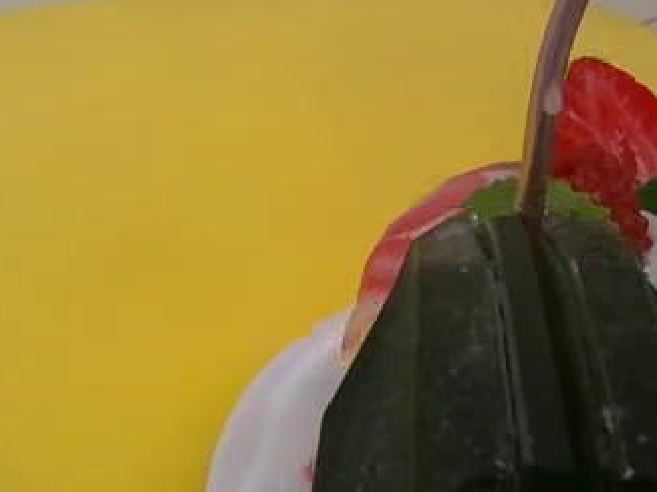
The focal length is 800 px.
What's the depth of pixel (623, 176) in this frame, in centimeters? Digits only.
12.0
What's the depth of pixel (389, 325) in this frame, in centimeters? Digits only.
7.0
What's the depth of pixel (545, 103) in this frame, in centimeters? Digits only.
9.5
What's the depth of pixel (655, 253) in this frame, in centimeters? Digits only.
11.2
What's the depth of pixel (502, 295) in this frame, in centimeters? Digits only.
7.1
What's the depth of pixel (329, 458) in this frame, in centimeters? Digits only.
6.3
